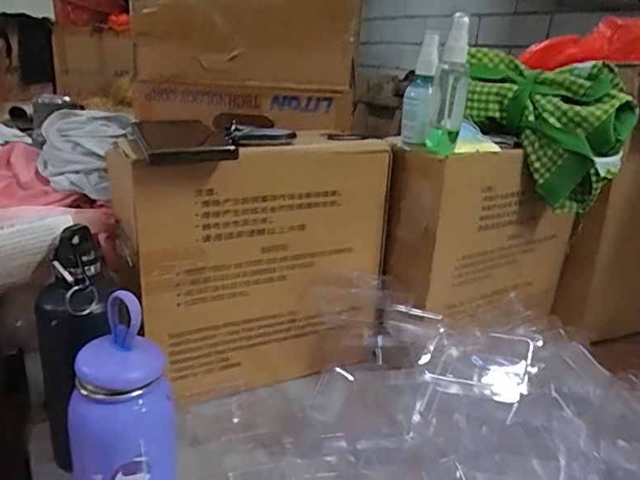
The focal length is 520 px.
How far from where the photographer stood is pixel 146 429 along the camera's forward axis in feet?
1.278

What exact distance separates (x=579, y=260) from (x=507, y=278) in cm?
13.4

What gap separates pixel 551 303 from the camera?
0.761m

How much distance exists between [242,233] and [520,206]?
0.346 meters

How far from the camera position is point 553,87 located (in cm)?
61.1

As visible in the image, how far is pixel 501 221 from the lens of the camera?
2.076 ft

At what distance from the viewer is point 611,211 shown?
0.699m

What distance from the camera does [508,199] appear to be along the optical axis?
627mm

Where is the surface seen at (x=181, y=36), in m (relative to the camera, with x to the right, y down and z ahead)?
(-0.205, -0.301, 0.769)

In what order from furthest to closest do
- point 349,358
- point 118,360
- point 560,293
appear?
point 560,293, point 349,358, point 118,360

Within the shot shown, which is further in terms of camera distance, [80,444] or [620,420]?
[620,420]

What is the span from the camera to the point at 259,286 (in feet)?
1.846

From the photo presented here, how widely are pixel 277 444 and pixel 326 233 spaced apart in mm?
224

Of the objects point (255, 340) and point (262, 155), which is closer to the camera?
point (262, 155)

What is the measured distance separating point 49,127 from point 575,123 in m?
0.614

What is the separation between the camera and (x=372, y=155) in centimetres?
57.5

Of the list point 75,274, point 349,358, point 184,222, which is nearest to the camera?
point 75,274

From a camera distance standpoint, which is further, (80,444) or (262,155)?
(262,155)

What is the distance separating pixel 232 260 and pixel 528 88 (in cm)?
40.0

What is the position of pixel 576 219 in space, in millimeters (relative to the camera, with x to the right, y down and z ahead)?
(349, -28, 716)

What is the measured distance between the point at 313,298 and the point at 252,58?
40.1cm

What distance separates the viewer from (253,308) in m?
0.568

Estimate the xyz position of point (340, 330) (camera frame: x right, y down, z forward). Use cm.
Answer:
(2.4, 10.8, 62.4)
